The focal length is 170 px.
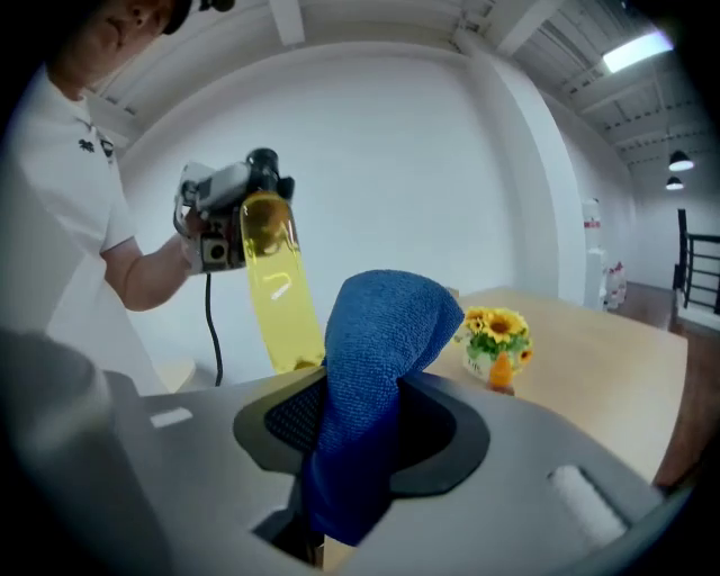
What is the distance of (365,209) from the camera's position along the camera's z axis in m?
0.820

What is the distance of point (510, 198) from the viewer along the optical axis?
83.8 centimetres

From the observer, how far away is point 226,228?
165 mm

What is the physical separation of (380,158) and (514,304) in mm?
998

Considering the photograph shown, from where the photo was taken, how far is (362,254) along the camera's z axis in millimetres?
854

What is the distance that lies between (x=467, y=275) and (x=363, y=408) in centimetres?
104.0

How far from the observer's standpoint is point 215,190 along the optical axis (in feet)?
0.356

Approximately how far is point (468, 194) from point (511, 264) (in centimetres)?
54.4

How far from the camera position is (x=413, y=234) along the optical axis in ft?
2.799

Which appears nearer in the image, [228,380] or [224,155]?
[224,155]

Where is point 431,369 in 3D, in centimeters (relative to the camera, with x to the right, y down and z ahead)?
(19.2, 23.4, 42.4)

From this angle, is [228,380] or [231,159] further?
[228,380]

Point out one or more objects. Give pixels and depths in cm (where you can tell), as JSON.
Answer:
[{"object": "bottle", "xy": [273, 280]}, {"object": "blue cloth", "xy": [378, 371], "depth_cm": 7.1}]

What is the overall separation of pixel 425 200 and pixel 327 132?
2.182ft

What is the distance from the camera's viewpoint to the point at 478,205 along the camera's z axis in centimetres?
84.1

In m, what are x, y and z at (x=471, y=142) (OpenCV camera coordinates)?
(0.701, -0.914, 0.776)

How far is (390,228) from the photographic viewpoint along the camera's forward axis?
2.762 ft
